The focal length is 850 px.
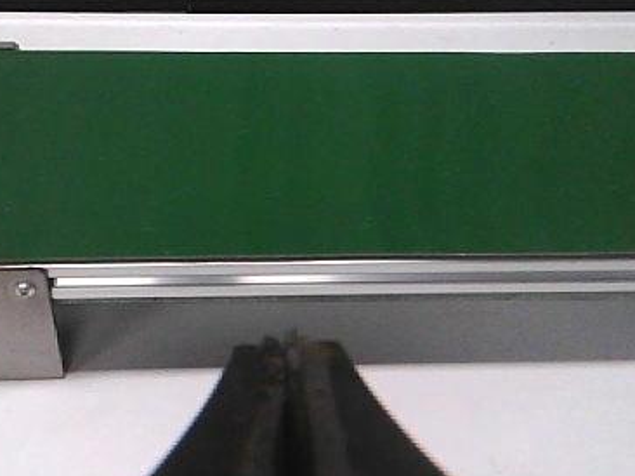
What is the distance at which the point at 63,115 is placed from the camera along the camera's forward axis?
396 millimetres

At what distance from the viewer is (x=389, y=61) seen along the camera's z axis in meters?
0.447

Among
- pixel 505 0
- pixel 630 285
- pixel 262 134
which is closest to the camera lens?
pixel 630 285

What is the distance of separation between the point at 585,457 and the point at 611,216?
10.2 cm

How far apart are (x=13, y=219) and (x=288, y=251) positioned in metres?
0.114

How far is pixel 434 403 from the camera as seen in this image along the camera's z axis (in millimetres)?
382

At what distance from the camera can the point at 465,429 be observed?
374mm

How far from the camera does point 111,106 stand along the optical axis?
403mm

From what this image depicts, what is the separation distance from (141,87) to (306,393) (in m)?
0.338

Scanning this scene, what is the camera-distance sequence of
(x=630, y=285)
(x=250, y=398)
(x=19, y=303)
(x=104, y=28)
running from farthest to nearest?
(x=104, y=28), (x=630, y=285), (x=19, y=303), (x=250, y=398)

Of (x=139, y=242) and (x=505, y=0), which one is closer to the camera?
(x=139, y=242)

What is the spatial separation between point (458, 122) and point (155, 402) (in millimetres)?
193

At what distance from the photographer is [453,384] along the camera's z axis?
0.389m

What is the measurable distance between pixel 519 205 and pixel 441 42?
0.255 meters

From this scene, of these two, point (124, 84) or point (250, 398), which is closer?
point (250, 398)

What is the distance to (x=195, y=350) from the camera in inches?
15.39

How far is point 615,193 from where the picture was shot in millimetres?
383

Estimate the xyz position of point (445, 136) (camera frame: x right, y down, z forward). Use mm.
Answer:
(60, -48, 405)

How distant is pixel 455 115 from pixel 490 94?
2.7cm

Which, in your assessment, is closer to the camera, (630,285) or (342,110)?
(630,285)

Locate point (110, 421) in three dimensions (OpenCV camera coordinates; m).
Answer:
(-0.088, 0.077, 0.361)

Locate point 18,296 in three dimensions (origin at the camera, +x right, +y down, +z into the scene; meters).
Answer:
(-0.118, 0.023, 0.334)

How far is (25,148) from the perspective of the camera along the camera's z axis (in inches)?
14.81
